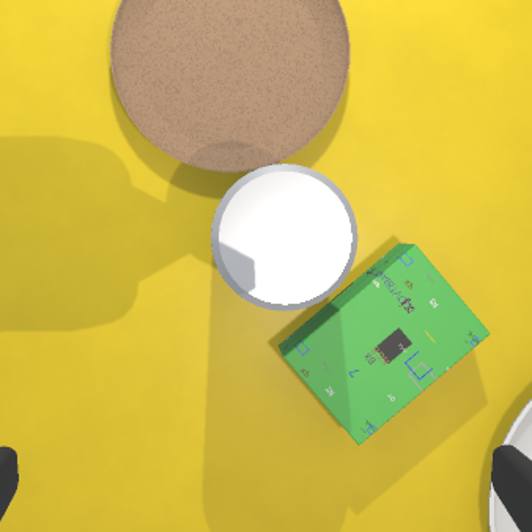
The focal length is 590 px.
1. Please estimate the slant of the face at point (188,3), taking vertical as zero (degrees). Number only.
90
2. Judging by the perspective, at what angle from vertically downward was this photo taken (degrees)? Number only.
6
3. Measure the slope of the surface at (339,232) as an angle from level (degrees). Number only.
0
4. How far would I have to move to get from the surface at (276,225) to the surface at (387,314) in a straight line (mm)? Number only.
120
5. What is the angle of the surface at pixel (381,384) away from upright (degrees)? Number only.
90
